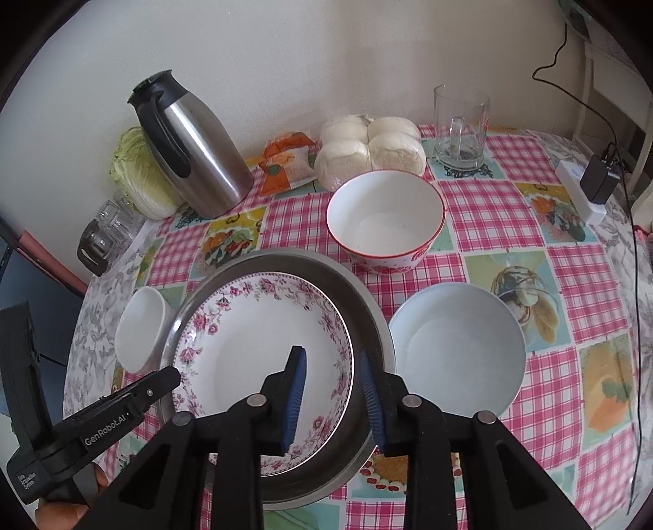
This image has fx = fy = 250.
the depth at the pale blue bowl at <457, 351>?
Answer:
18.8 cm or so.
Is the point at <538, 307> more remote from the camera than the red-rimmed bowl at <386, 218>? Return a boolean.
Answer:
False
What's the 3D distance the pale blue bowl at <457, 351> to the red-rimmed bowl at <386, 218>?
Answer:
~17.0 cm
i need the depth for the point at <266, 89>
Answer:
I'd estimate 36.1 cm.
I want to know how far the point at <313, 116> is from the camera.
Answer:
It's 42.5 cm away.
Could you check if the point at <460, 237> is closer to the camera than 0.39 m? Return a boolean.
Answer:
True
